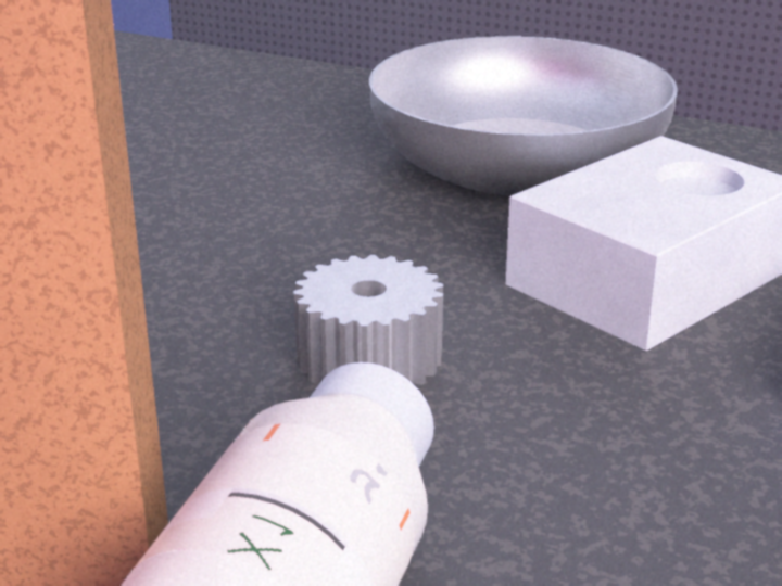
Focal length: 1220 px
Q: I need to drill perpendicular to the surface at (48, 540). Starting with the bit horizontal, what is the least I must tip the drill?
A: 0 degrees
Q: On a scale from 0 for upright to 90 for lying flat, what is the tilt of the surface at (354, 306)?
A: 90 degrees
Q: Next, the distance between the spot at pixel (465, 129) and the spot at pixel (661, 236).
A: 9.6 cm
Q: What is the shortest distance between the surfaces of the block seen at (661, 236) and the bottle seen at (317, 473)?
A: 9.8 cm
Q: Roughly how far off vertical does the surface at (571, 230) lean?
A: 0 degrees
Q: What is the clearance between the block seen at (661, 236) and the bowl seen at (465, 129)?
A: 0.9 cm
